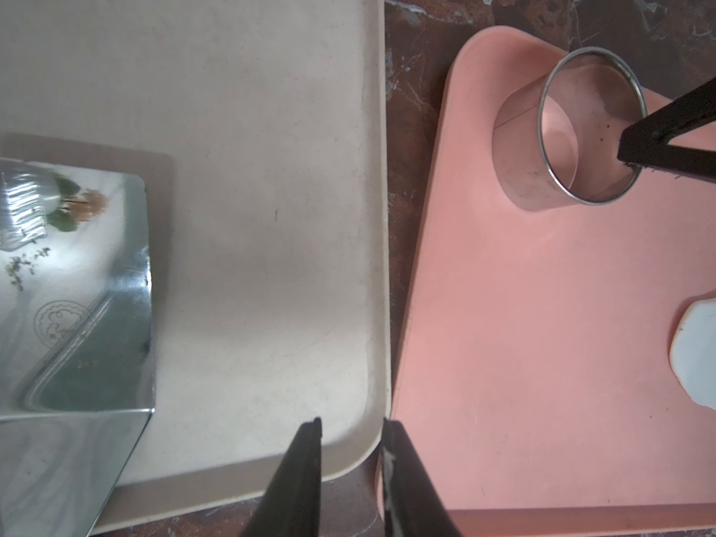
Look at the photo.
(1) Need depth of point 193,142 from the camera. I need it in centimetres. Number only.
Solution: 13.4
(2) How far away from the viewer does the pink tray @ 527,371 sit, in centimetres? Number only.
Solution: 19.4
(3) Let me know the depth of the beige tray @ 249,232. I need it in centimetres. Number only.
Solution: 14.3
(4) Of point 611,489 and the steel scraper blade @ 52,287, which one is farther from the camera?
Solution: point 611,489
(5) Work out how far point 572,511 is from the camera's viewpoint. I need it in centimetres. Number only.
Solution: 21.2
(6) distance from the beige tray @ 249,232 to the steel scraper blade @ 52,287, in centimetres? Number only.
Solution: 7.8
